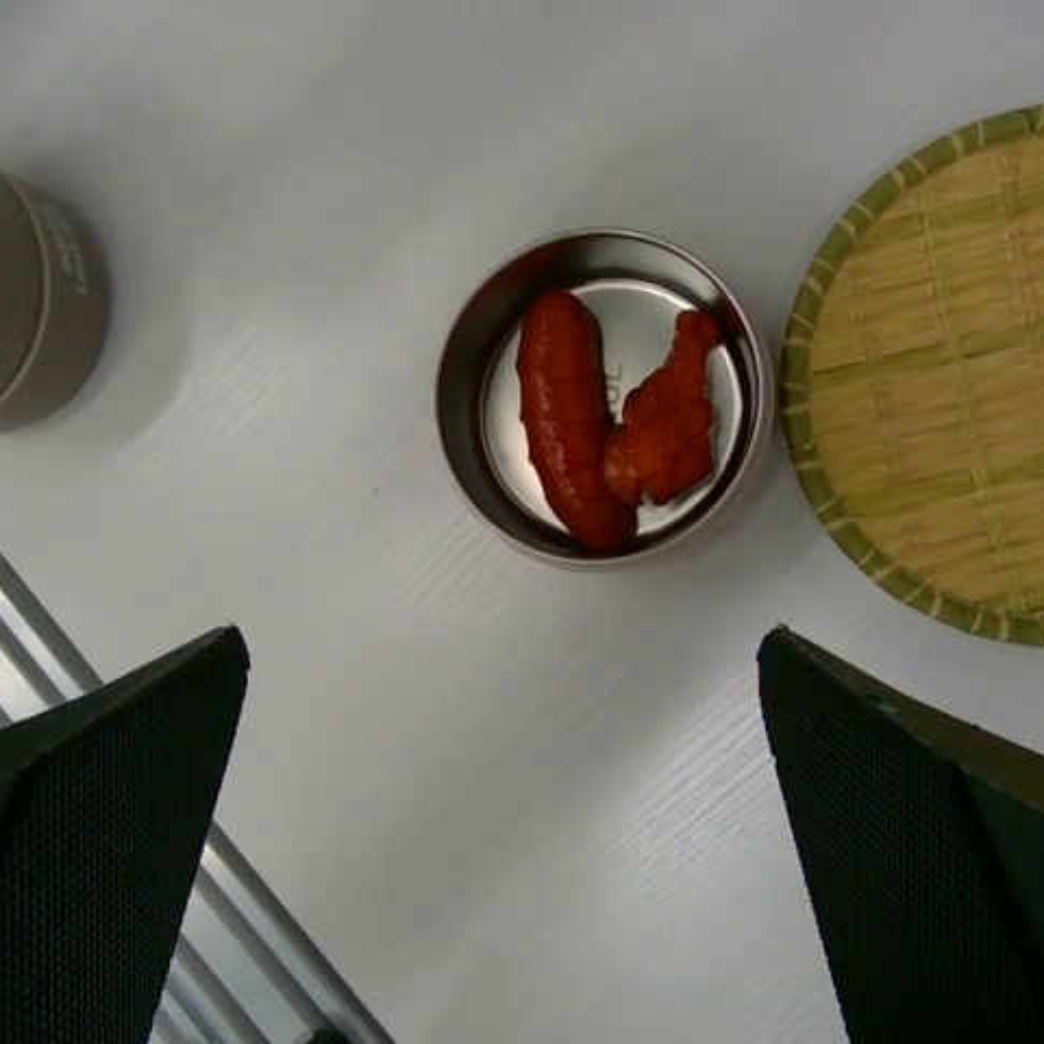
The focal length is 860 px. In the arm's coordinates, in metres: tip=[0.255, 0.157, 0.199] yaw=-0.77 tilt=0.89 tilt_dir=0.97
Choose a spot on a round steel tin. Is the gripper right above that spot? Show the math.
Round steel tin: at (605, 399)
Spot straight below the gripper: (600, 582)
Gap right in the picture ≈ 0.004 m
Gap up in the picture ≈ 0.069 m
Picture right, in the arm's axes = (cos(yaw), sin(yaw)) = (cos(-0.77), sin(-0.77)) = (0.718, -0.696)
Picture up, in the arm's axes = (-sin(yaw), cos(yaw)) = (0.696, 0.718)
Move = gap right × picture right + gap up × picture up = 0.004 × (0.718, -0.696) + 0.069 × (0.696, 0.718) = (0.051, 0.047) m
Target = tip + move = (0.255, 0.157) + (0.051, 0.047) = (0.306, 0.204) m
Distance to move = √(0.051² + 0.047²) = 0.069 m
Lined up (within 0.02 m)? 0.069 ≥ 0.02, so no
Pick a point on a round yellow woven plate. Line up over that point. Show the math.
Round yellow woven plate: at (1025, 370)
Spot straight below the gripper: (600, 582)
Gap right in the picture ≈ 0.149 m
Gap up in the picture ≈ 0.076 m
Picture right, in the arm's axes = (cos(yaw), sin(yaw)) = (cos(-0.77), sin(-0.77)) = (0.718, -0.696)
Picture up, in the arm's axes = (-sin(yaw), cos(yaw)) = (0.696, 0.718)
Move = gap right × picture right + gap up × picture up = 0.149 × (0.718, -0.696) + 0.076 × (0.696, 0.718) = (0.160, -0.049) m
Target = tip + move = (0.255, 0.157) + (0.160, -0.049) = (0.415, 0.108) m
Distance to move = √(0.160² + (-0.049)²) = 0.167 m
Already lined up (within 0.02 m)? 0.167 ≥ 0.02, so no
